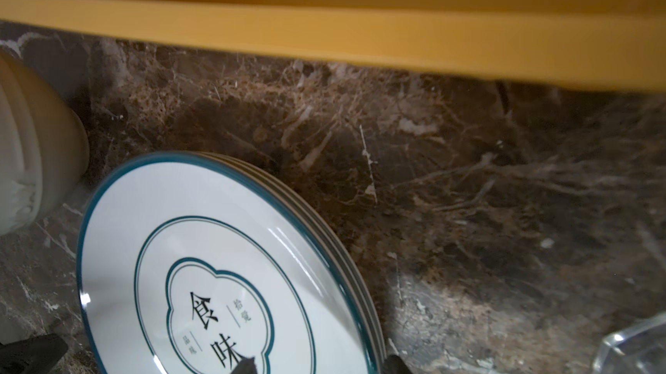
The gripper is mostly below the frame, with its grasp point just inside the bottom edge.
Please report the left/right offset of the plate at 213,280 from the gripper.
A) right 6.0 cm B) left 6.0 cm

B

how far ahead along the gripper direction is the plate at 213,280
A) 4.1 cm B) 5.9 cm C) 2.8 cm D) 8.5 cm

B

